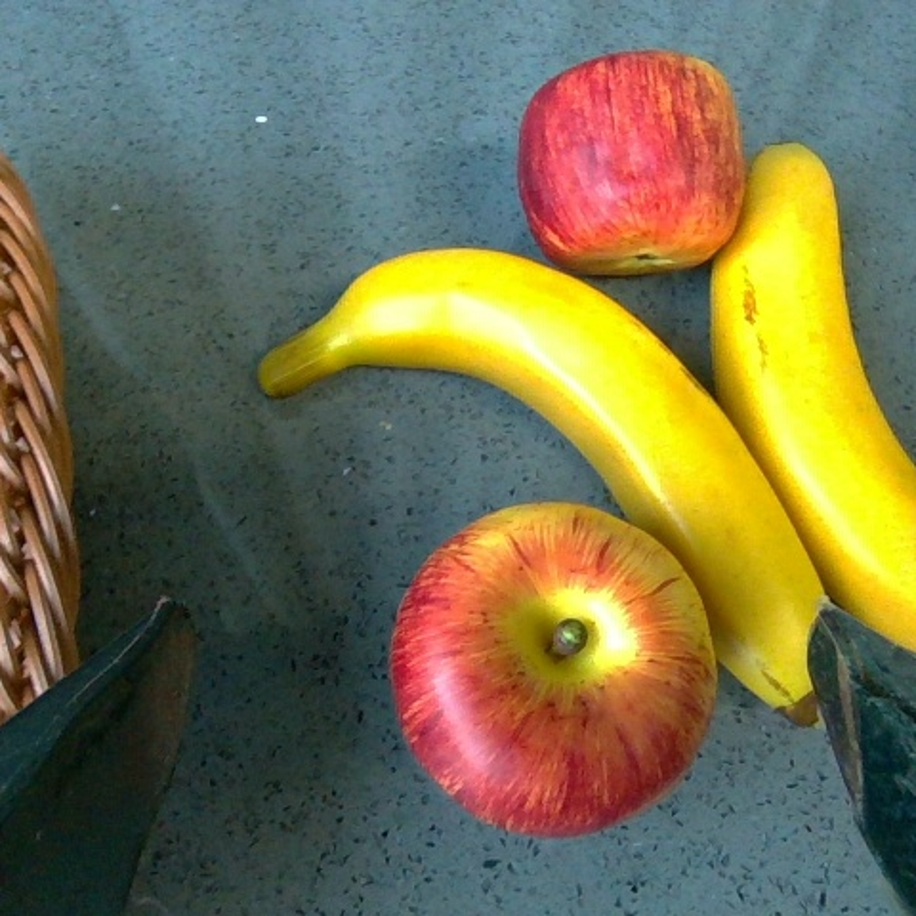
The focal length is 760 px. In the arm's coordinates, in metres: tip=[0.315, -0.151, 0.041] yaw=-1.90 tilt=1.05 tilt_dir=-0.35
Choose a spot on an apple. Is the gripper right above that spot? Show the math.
Apple: at (552, 659)
Where the gripper would land: (453, 716)
Gap right in the picture ≈ 0.021 m
Gap up in the picture ≈ 0.012 m
Picture right, in the arm's axes = (cos(yaw), sin(yaw)) = (cos(-1.90), sin(-1.90)) = (-0.323, -0.946)
Picture up, in the arm's axes = (-sin(yaw), cos(yaw)) = (0.946, -0.323)
Move = gap right * picture right + gap up * picture up = 0.021 * (-0.323, -0.946) + 0.012 * (0.946, -0.323) = (0.005, -0.024) m
New position = tip + move = (0.315, -0.151) + (0.005, -0.024) = (0.320, -0.175) m
Distance to move = sqrt(0.005^2 + (-0.024)^2) = 0.025 m
Lined up (within 0.02 m)? 0.025 >= 0.02, so no
